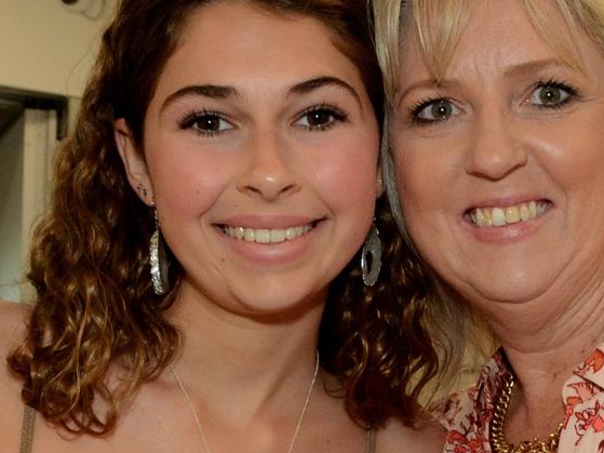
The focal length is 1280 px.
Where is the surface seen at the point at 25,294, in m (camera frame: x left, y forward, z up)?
(0.45, 2.17, -0.11)

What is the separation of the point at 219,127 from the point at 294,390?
0.48 meters

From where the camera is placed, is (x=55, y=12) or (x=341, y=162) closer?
(x=341, y=162)

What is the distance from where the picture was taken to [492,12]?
1.59m

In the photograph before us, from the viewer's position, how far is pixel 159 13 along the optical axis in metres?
1.83

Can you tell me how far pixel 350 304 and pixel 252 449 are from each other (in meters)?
0.32

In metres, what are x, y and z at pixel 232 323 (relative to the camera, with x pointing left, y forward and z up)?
(0.10, 1.93, -0.14)

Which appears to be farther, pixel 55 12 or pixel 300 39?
pixel 55 12

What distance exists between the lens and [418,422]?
202 centimetres

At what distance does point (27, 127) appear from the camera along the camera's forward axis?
4591mm

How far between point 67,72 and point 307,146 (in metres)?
2.95

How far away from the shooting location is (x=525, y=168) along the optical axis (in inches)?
61.7

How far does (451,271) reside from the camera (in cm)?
165

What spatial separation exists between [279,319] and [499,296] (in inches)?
17.6

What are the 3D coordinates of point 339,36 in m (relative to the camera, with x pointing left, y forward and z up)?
(-0.05, 1.77, 0.26)

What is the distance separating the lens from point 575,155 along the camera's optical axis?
156 cm

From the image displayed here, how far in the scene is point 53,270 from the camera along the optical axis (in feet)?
6.38

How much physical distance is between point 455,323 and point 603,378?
624 millimetres

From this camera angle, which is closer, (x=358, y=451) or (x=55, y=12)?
(x=358, y=451)

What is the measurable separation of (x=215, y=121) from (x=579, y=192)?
1.68ft

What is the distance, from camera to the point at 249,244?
1735 mm
